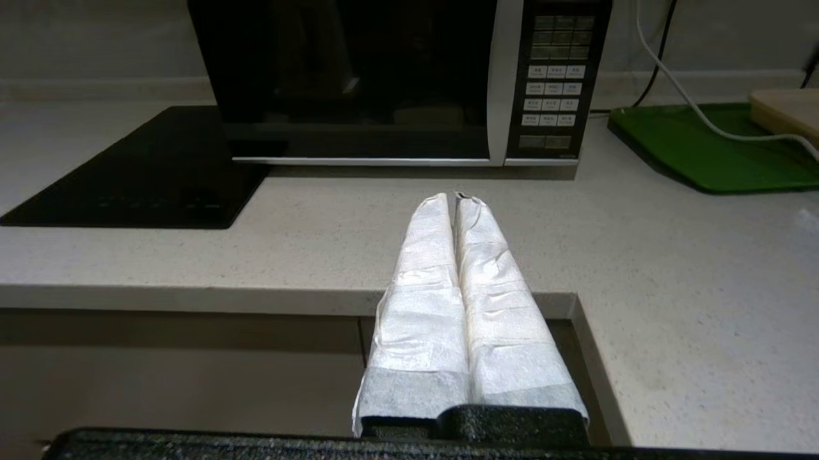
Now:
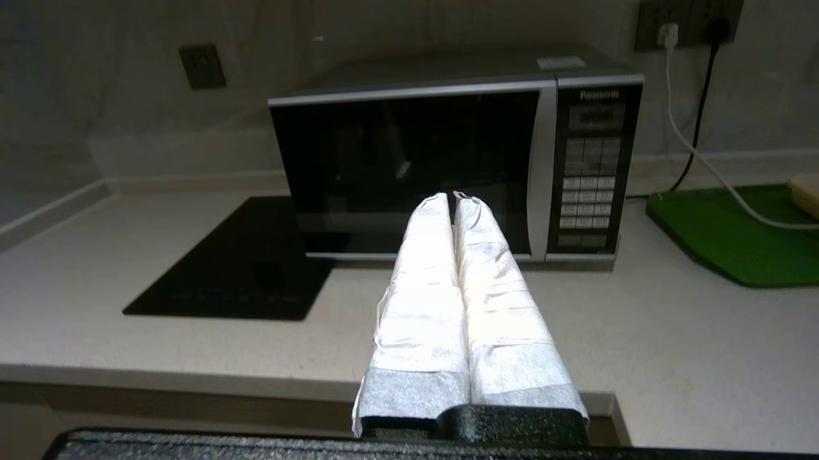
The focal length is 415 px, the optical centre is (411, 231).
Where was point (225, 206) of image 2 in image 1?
[141, 116]
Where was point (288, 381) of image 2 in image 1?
[206, 291]
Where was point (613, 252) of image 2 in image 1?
[576, 157]
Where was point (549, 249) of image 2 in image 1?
[508, 154]
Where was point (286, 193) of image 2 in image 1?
[212, 102]
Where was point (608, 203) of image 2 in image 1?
[574, 100]
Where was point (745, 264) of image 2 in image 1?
[706, 172]
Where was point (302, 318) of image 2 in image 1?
[227, 226]
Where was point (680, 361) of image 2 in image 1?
[644, 262]
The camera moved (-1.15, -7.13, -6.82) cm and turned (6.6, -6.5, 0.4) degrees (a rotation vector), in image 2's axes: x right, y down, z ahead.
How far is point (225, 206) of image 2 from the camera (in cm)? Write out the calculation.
Same point in image 1: (141, 116)
Lens distortion: small
With the camera's turn undone = (141, 116) rotated by (-6.6, 6.5, -0.4) degrees = (208, 173)
Shift in y = 173 - 206 = -33 px
Pixels from centre = 173 - 231 = -58 px
Depth = (focal length * move down - pixels from centre * move ahead) / shift = (415 * (-7.13) - (-58) * (-6.82)) / (-33) = (-2958.95 - 395.56) / (-33) = -3354.51 / (-33) = 101.7 cm
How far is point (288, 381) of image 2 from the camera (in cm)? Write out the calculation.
Same point in image 1: (206, 291)
Lens distortion: small
With the camera's turn undone = (206, 291) rotated by (-6.6, 6.5, -0.4) degrees = (258, 338)
Shift in y = 338 - 381 = -43 px
Pixels from centre = 338 - 231 = 107 px
Depth = (focal length * move down - pixels from centre * move ahead) / shift = (415 * (-7.13) - 107 * (-6.82)) / (-43) = (-2958.95 - (-729.74)) / (-43) = -2229.21 / (-43) = 51.8 cm
